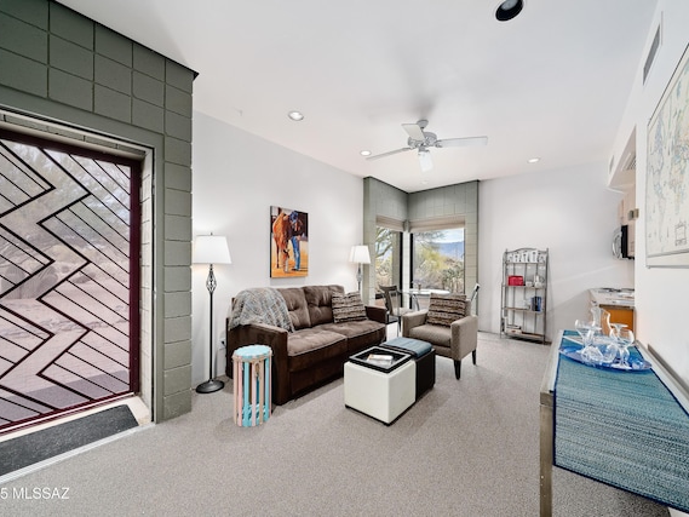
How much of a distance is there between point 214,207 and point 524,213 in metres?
4.92

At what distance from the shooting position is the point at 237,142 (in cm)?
346

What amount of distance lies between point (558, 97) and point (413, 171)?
92.8 inches

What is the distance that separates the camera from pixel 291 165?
161 inches

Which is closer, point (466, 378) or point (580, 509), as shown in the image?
point (580, 509)

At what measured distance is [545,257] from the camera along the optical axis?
15.6 ft

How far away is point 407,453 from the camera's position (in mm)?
1962

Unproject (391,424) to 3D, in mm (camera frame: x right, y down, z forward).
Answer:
(380, 1323, 2312)

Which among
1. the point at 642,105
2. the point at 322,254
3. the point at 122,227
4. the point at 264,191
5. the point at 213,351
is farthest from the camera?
the point at 322,254

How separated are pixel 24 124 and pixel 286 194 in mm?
2448

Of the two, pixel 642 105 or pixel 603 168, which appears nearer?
pixel 642 105

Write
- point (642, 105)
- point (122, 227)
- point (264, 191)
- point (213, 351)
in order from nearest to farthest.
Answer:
point (642, 105)
point (122, 227)
point (213, 351)
point (264, 191)

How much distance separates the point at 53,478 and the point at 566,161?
6387 mm

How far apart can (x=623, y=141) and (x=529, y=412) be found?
111 inches

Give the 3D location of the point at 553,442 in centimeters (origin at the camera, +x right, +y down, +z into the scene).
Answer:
(82, 72, 111)

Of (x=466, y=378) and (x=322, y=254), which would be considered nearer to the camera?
(x=466, y=378)

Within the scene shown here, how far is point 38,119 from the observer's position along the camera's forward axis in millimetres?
1871

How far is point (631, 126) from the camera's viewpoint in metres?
2.45

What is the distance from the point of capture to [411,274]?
6.57 m

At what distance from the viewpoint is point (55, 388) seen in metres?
2.50

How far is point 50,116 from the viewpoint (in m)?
1.86

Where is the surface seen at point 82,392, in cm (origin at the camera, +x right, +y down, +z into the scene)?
(-219, 113, 249)

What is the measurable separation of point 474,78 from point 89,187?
11.0 feet
